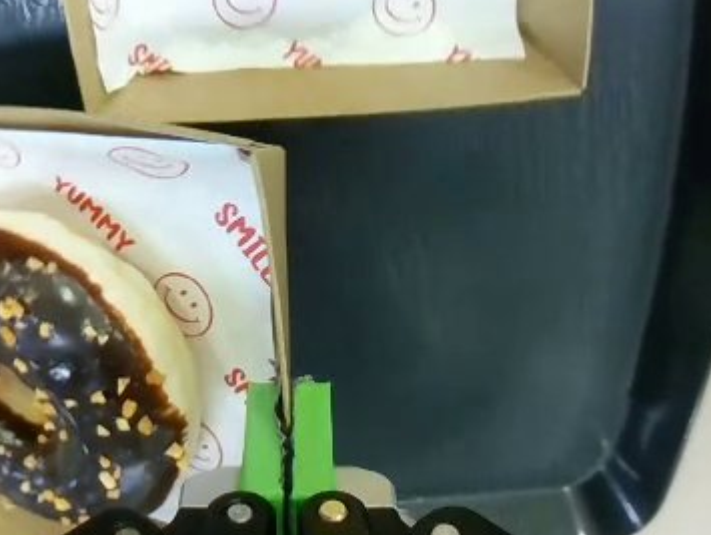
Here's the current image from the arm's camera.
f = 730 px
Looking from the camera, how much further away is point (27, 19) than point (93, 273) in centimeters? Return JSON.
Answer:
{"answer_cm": 5.8}
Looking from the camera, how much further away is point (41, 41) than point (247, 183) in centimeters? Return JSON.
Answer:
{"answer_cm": 6.2}
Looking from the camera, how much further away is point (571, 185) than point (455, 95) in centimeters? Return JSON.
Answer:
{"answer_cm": 5.2}
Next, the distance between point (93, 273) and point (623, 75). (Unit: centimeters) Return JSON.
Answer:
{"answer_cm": 17.3}
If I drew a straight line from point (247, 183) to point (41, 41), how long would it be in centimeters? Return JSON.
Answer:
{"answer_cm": 11.0}
